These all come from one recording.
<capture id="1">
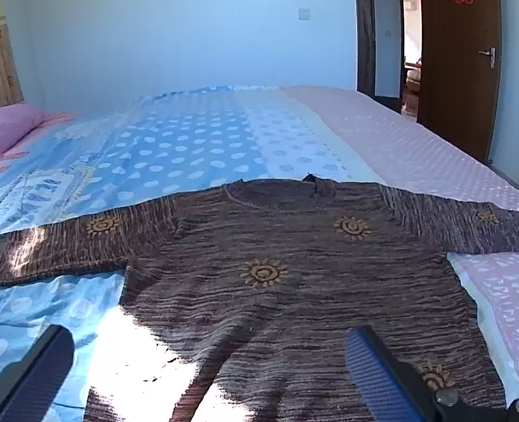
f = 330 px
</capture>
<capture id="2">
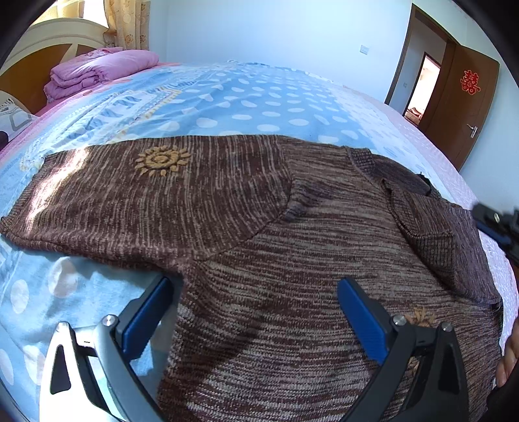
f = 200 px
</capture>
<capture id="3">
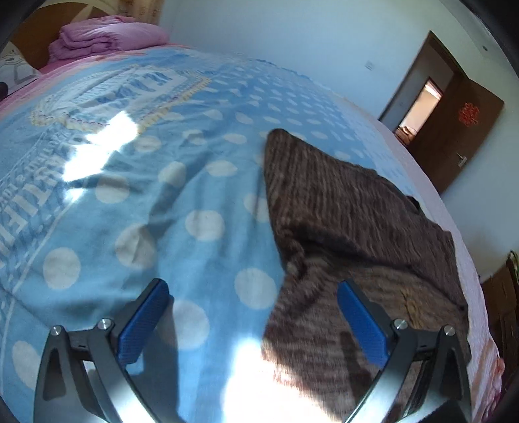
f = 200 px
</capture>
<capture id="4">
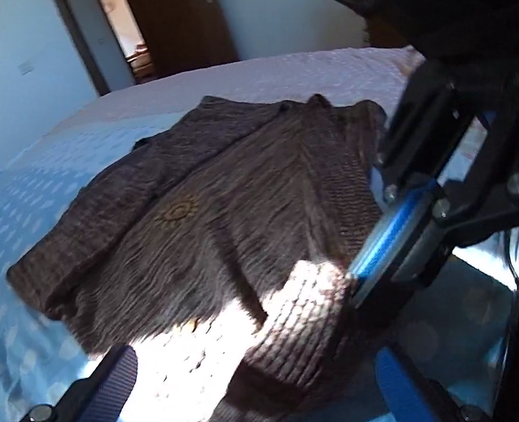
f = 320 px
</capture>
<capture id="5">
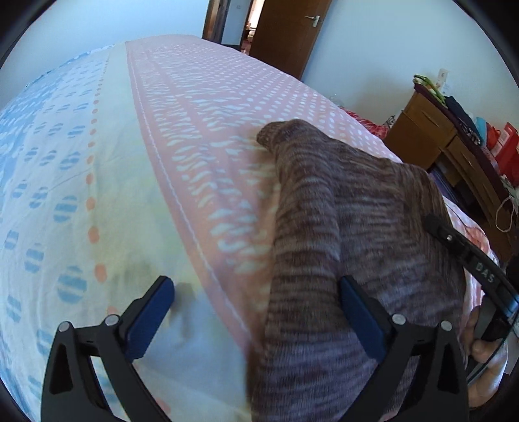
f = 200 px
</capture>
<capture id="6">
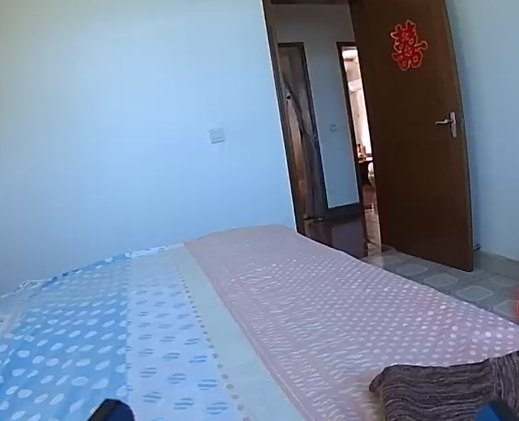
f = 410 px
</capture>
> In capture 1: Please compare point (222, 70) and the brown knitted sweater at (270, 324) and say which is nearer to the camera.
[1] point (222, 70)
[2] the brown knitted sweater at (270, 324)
[2] the brown knitted sweater at (270, 324)
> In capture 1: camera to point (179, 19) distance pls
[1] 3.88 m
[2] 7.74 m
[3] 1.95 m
[3] 1.95 m
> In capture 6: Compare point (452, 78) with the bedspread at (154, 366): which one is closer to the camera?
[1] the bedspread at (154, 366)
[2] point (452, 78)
[1] the bedspread at (154, 366)
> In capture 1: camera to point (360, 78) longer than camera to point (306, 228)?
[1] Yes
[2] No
[1] Yes
